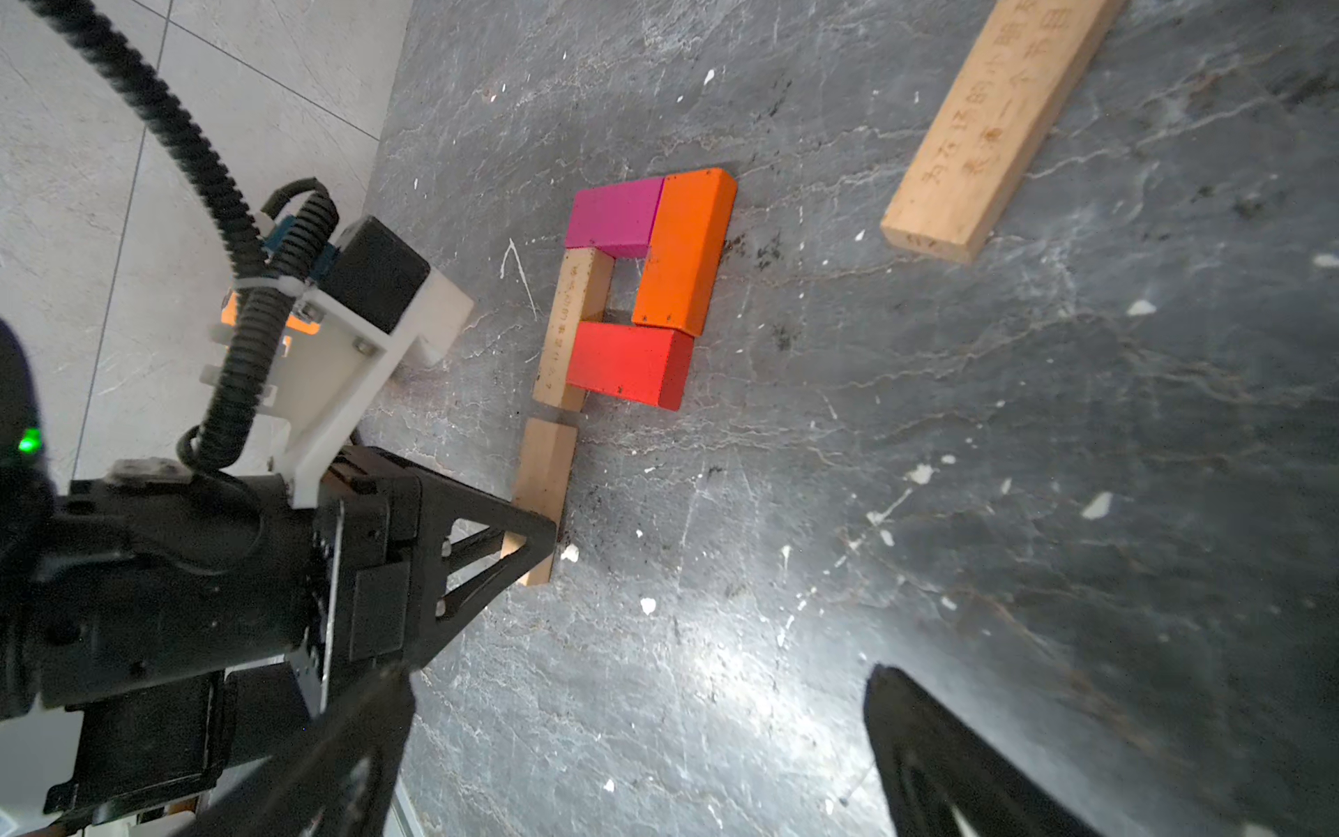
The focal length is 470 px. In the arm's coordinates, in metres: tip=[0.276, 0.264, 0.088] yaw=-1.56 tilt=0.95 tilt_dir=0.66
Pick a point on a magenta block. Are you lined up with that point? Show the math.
Magenta block: pixel (615, 218)
Where the gripper would land if lowered straight down: (805, 632)
Error right in the picture ≈ -0.070 m
Error up in the picture ≈ 0.166 m
Picture right, in the arm's axes = (cos(yaw), sin(yaw)) = (cos(-1.56), sin(-1.56)) = (0.011, -1.000)
Picture up, in the arm's axes = (-sin(yaw), cos(yaw)) = (1.000, 0.011)
Move = error right × picture right + error up × picture up = -0.070 × (0.011, -1.000) + 0.166 × (1.000, 0.011) = (0.165, 0.072) m
Target = tip + move = (0.276, 0.264) + (0.165, 0.072) = (0.441, 0.336) m
Length of the move = √(0.165² + 0.072²) = 0.180 m
Lined up (within 0.02 m)? 0.180 ≥ 0.02, so no
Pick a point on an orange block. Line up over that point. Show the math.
Orange block: pixel (685, 250)
Where the gripper would land if lowered straight down: (805, 632)
Error right in the picture ≈ -0.032 m
Error up in the picture ≈ 0.135 m
Picture right, in the arm's axes = (cos(yaw), sin(yaw)) = (cos(-1.56), sin(-1.56)) = (0.011, -1.000)
Picture up, in the arm's axes = (-sin(yaw), cos(yaw)) = (1.000, 0.011)
Move = error right × picture right + error up × picture up = -0.032 × (0.011, -1.000) + 0.135 × (1.000, 0.011) = (0.135, 0.033) m
Target = tip + move = (0.276, 0.264) + (0.135, 0.033) = (0.411, 0.297) m
Length of the move = √(0.135² + 0.033²) = 0.139 m
Lined up before moving (within 0.02 m)? 0.139 ≥ 0.02, so no
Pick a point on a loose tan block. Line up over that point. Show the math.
Loose tan block: pixel (1000, 124)
Where the gripper would land if lowered straight down: (805, 632)
Error right in the picture ≈ 0.072 m
Error up in the picture ≈ 0.128 m
Picture right, in the arm's axes = (cos(yaw), sin(yaw)) = (cos(-1.56), sin(-1.56)) = (0.011, -1.000)
Picture up, in the arm's axes = (-sin(yaw), cos(yaw)) = (1.000, 0.011)
Move = error right × picture right + error up × picture up = 0.072 × (0.011, -1.000) + 0.128 × (1.000, 0.011) = (0.129, -0.071) m
Target = tip + move = (0.276, 0.264) + (0.129, -0.071) = (0.405, 0.193) m
Length of the move = √(0.129² + (-0.071)²) = 0.147 m
Lined up before moving (within 0.02 m)? 0.147 ≥ 0.02, so no
